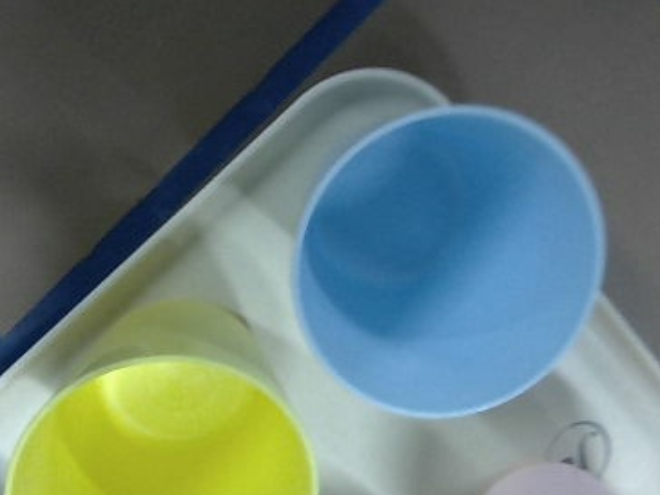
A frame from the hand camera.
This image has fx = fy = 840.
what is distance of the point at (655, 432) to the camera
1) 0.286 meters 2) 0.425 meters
1

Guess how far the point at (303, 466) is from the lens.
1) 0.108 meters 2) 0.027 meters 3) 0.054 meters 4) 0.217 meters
4

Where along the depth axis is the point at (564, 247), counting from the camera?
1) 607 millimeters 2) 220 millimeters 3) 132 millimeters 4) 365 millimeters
2

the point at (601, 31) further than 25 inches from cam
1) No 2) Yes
1

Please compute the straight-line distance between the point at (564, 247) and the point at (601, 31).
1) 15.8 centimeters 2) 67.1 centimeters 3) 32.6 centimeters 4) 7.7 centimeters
4

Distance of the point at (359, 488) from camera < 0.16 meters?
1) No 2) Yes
1

